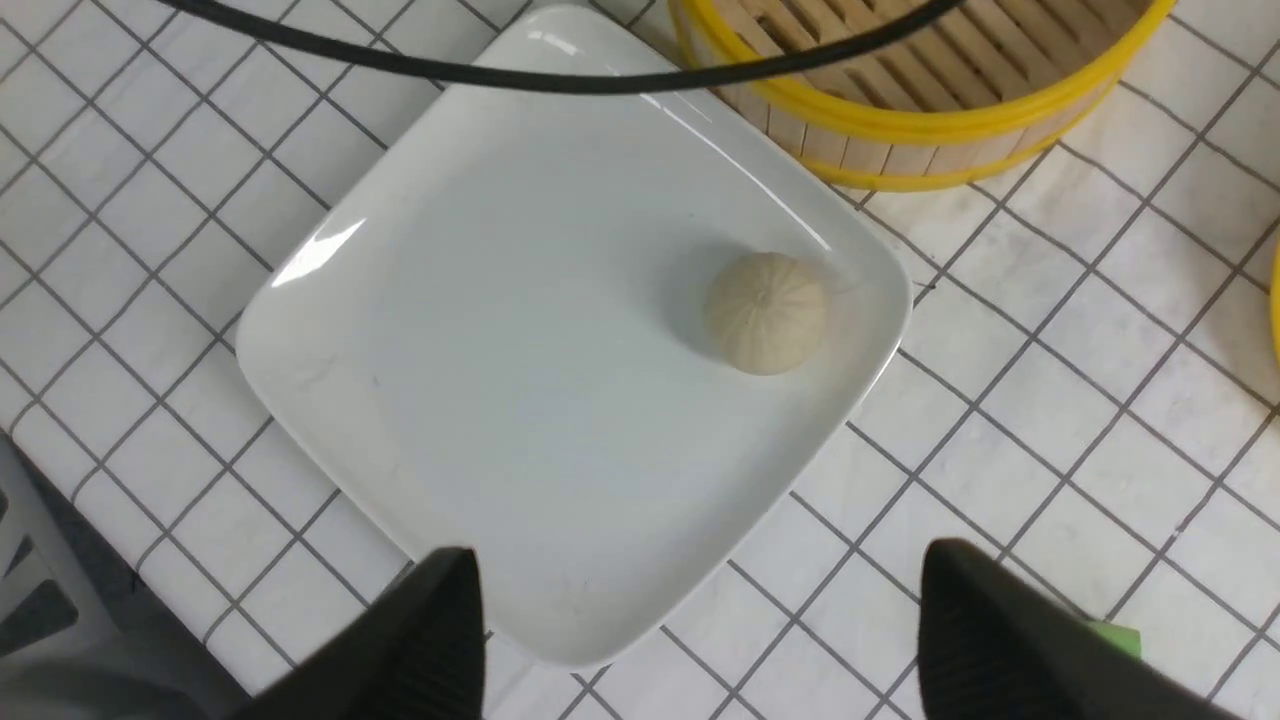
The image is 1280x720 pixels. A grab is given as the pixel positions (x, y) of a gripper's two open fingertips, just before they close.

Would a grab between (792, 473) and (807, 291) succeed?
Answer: No

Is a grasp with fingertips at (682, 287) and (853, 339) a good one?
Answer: Yes

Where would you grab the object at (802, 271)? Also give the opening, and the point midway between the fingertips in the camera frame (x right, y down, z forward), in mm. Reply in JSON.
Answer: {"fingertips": [[680, 313], [849, 324]], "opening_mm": 73, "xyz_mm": [54, -21, 393]}

